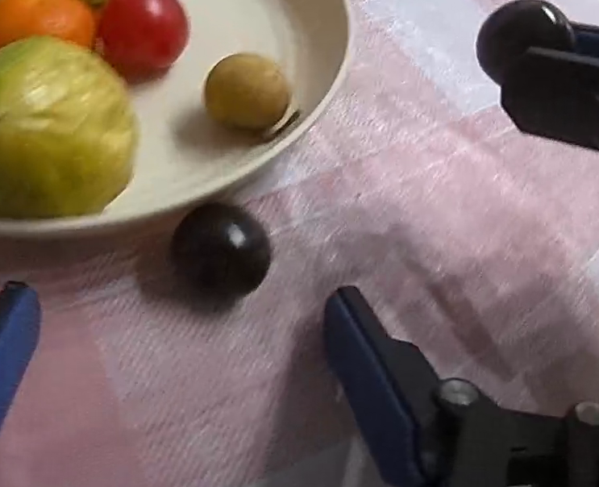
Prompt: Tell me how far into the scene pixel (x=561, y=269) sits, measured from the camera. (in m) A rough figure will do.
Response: 0.18 m

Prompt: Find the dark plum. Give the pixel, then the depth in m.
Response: (x=221, y=251), 0.13 m

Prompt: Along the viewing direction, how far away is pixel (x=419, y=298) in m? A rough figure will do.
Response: 0.16 m

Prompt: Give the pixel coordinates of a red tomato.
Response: (x=142, y=27)

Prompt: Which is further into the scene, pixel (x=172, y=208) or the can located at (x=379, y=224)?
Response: I can't spot any can.

